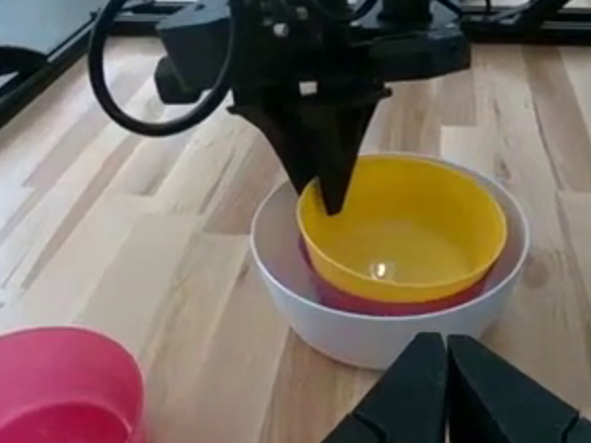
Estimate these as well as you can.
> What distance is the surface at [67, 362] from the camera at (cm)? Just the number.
36
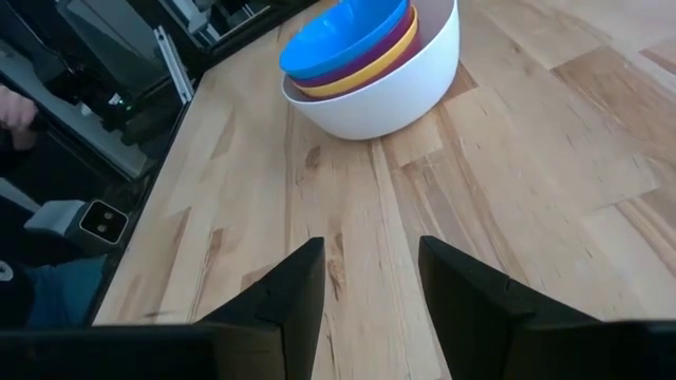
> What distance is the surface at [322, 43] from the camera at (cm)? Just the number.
32
